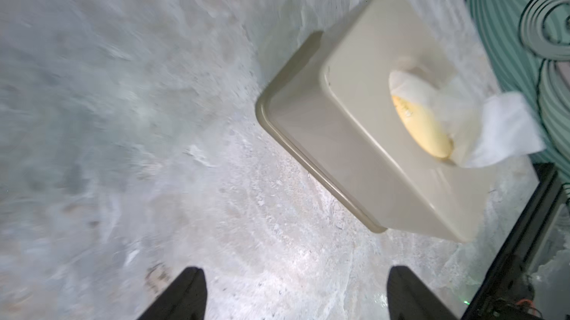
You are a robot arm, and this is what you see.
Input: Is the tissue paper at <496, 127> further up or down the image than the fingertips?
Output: up
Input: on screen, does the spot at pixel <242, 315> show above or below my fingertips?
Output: below
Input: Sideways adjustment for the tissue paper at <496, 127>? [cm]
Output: 13.3 cm right
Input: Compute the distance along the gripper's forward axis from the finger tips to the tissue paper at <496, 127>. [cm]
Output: 9.1 cm
